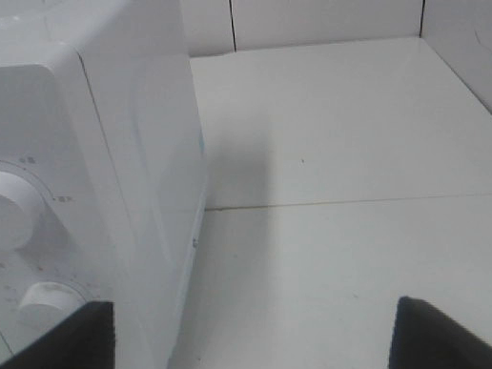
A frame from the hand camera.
What's the approach-axis offset to the round button located at (1, 209) from the fingertips in mm? Return JSON.
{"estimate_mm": 118}
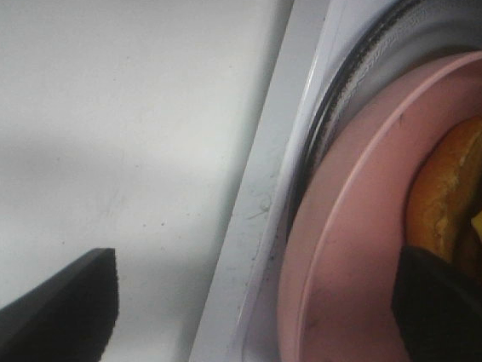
What's the approach-axis offset to the burger from the fingertips in mm? Return JSON.
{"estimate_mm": 85}
